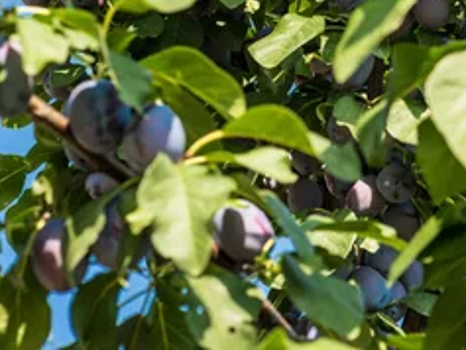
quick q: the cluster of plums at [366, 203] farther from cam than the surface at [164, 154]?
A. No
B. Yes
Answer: B.
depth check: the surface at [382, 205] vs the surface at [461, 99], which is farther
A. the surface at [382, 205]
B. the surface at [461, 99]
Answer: A.
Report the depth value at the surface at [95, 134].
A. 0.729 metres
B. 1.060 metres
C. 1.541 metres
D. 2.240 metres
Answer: B.
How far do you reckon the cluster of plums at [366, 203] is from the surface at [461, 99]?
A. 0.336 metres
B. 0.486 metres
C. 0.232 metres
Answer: B.
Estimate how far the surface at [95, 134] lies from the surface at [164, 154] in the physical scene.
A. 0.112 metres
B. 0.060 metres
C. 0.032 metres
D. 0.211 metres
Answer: B.
